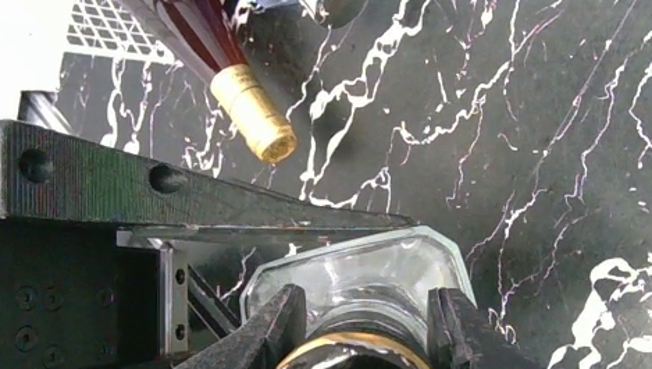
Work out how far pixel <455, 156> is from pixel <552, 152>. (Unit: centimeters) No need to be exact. It comes to 6 centimeters.
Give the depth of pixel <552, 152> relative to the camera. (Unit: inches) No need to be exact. I'd estimate 12 inches.
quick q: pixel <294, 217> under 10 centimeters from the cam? No.
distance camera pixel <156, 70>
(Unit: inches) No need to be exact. Around 21 inches.
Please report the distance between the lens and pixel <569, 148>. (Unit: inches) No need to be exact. Pixel <569, 148> sits about 11 inches away.
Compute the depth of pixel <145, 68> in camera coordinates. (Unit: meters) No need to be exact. Approximately 0.56 meters.
